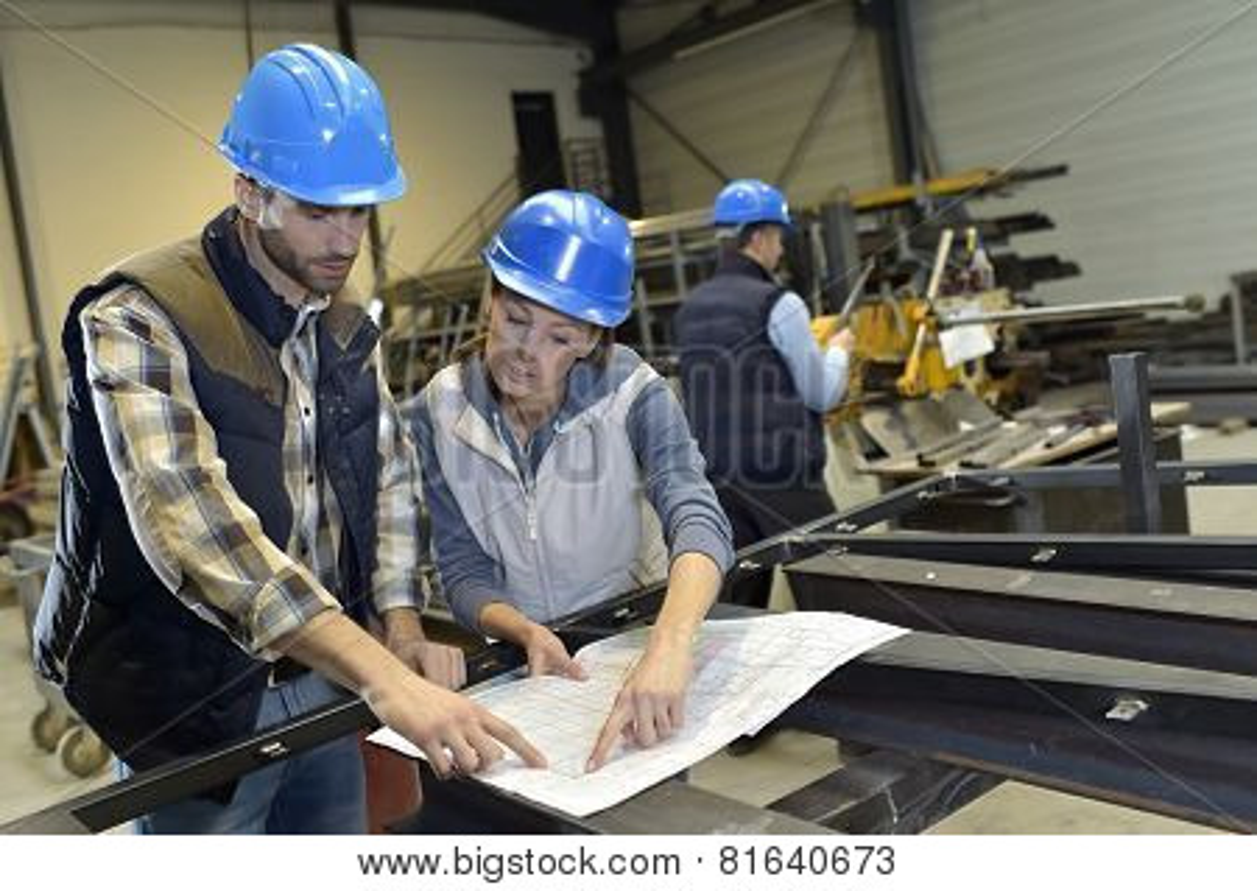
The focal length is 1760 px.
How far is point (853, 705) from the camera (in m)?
2.415
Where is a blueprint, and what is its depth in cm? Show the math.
Pixel: (713, 702)
Edges: (372, 741), (903, 629)
Size in pixels = √((903 - 372)² + (741 - 629)²) = 543 px
Physical size ≈ 75.3 cm
Depth = focal length · physical size / size in pixels = 1760 · 75.3 / 543 = 244.1 cm
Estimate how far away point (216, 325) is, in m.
2.434
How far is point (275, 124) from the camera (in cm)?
246.0
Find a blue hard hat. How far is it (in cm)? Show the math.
Pixel: (314, 129)
Edges: (244, 82), (403, 188)
Size in pixels = √((403 - 244)² + (188 - 82)²) = 191 px
Physical size ≈ 26.9 cm
Depth = focal length · physical size / size in pixels = 1760 · 26.9 / 191 = 247.9 cm
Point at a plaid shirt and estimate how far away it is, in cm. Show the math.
Pixel: (210, 504)
Edges: (82, 325), (384, 610)
Size in pixels = √((384 - 82)² + (610 - 325)²) = 415 px
Physical size ≈ 54.7 cm
Depth = focal length · physical size / size in pixels = 1760 · 54.7 / 415 = 232.0 cm
